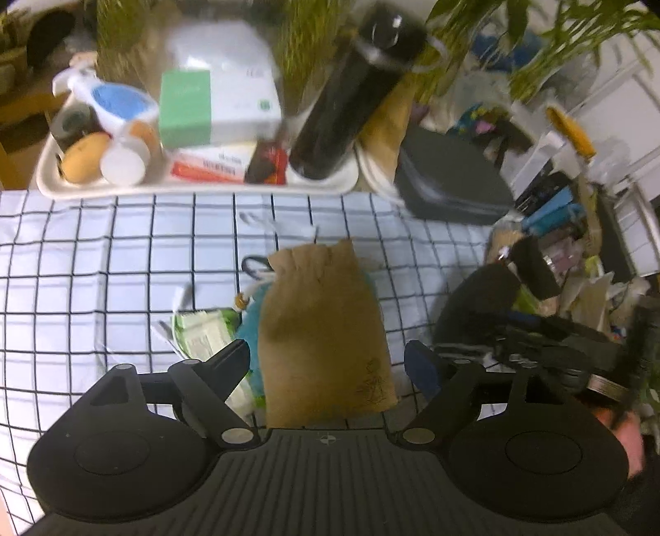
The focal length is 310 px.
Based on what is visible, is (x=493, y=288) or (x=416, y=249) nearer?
(x=493, y=288)

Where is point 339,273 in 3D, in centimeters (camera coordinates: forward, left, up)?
(22.1, -0.8, 0.1)

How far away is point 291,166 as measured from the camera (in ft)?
1.252

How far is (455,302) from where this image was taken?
0.990ft

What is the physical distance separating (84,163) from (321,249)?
280 millimetres

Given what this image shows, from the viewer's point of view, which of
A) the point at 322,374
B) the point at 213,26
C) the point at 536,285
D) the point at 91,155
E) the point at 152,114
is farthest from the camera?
the point at 536,285

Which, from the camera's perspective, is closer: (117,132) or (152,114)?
(117,132)

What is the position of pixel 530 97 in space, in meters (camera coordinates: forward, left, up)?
(0.469, -0.438, 0.384)

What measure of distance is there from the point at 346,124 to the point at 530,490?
1.118 ft

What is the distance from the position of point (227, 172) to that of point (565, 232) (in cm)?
60.5

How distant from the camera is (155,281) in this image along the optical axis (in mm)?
272

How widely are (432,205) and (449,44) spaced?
0.932 ft

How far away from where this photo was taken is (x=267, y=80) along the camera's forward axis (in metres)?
0.296

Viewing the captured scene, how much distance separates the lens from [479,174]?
42.1 centimetres

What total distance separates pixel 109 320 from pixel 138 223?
4.26 inches

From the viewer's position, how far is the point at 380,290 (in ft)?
1.215

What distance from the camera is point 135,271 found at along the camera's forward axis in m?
0.266

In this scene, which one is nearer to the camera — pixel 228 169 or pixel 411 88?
pixel 411 88

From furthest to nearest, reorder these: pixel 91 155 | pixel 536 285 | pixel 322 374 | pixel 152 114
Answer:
pixel 536 285 > pixel 152 114 > pixel 91 155 > pixel 322 374

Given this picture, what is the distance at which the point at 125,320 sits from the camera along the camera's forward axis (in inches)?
9.71

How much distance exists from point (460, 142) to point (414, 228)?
0.613ft

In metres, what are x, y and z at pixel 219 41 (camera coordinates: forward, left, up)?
(0.304, 0.145, 0.314)

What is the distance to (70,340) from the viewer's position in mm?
214
